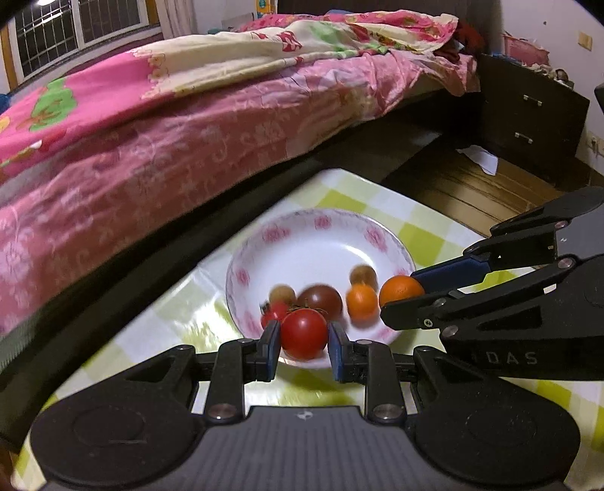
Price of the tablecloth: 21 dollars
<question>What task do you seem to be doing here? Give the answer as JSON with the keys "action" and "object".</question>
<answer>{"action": "grasping and moving", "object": "small round fruit"}</answer>
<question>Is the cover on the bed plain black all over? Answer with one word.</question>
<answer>No</answer>
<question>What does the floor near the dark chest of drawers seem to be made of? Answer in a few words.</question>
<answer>Wood, or wood-look boards</answer>
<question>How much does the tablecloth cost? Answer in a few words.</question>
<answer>21 dollars</answer>
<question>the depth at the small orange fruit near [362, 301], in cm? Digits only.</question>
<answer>24.2</answer>
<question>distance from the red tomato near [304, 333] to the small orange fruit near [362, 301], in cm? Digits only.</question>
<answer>11.2</answer>
